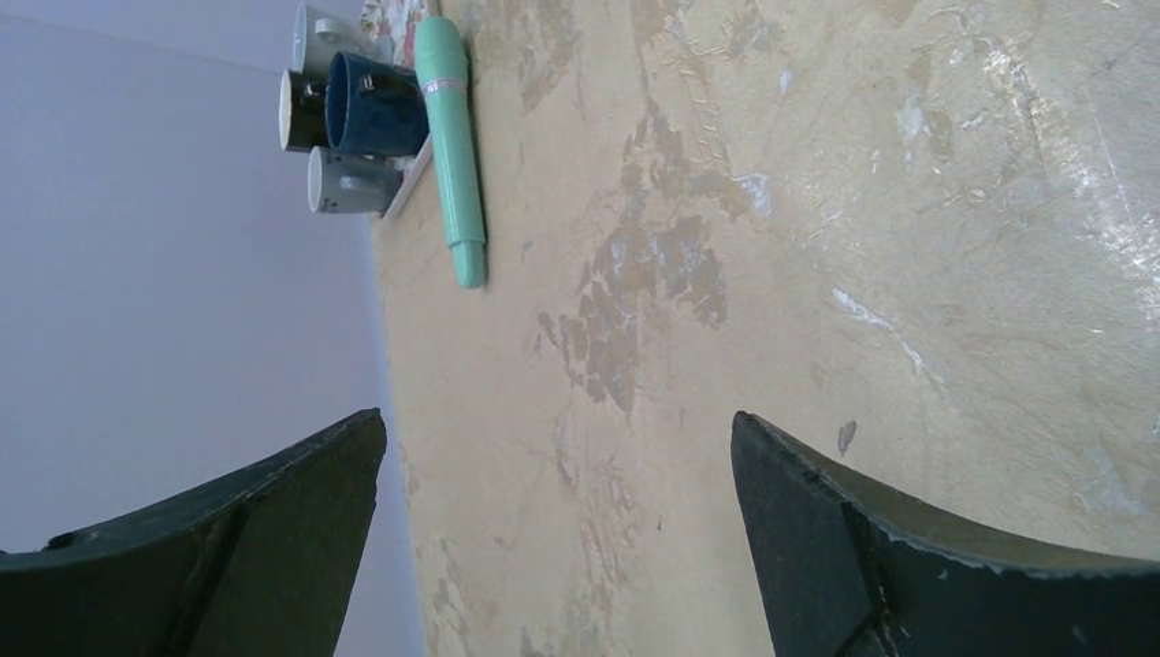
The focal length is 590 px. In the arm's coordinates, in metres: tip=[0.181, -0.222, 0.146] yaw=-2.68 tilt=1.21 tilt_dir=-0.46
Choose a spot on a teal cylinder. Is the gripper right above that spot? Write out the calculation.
Teal cylinder: pixel (441, 58)
Spot straight below the gripper: (867, 400)
Error right in the image ≈ -0.346 m
Error up in the image ≈ 0.252 m
Image right, in the arm's axes = (cos(yaw), sin(yaw)) = (cos(-2.68), sin(-2.68)) = (-0.895, -0.445)
Image up, in the arm's axes = (-sin(yaw), cos(yaw)) = (0.445, -0.895)
Move = error right · image right + error up · image up = -0.346 · (-0.895, -0.445) + 0.252 · (0.445, -0.895) = (0.422, -0.072) m
New position = tip + move = (0.181, -0.222) + (0.422, -0.072) = (0.603, -0.294) m
Distance to move = √(0.422² + (-0.072)²) = 0.428 m
Lined up (within 0.02 m)? 0.428 ≥ 0.02, so no
